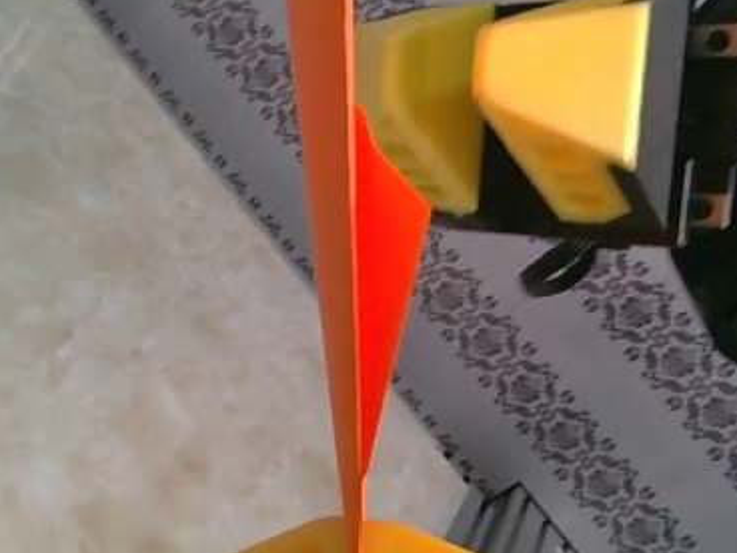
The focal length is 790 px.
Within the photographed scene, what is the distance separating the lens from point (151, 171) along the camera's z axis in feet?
2.20

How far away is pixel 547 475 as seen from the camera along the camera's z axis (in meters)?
0.79

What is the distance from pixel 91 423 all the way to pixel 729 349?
340 mm

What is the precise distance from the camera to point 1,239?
19.39 inches

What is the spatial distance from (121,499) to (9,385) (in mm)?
88

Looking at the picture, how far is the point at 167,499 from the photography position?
1.511ft

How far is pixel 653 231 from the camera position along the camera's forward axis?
194 mm

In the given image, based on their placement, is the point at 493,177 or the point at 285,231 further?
the point at 285,231

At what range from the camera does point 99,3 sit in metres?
0.86

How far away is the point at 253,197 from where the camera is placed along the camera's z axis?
841 millimetres

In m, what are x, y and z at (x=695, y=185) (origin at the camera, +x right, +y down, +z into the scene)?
(0.086, -0.024, 0.208)

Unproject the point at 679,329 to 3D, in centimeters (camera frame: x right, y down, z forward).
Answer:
(28.3, 4.8, 72.0)

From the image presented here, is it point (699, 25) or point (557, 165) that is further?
point (699, 25)

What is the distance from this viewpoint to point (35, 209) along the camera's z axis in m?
0.53

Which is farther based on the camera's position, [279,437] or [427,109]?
[279,437]

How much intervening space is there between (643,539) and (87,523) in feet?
1.86

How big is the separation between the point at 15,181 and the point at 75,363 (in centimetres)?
15.0

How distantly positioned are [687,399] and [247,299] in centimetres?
41.3

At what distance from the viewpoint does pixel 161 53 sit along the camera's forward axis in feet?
2.77

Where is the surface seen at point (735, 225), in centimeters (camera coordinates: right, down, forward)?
(13.0, -1.8, 28.0)

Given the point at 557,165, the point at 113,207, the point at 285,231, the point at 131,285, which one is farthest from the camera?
the point at 285,231

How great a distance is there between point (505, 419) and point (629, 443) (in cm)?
12.0

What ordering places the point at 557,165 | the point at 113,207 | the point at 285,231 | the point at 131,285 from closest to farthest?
1. the point at 557,165
2. the point at 131,285
3. the point at 113,207
4. the point at 285,231
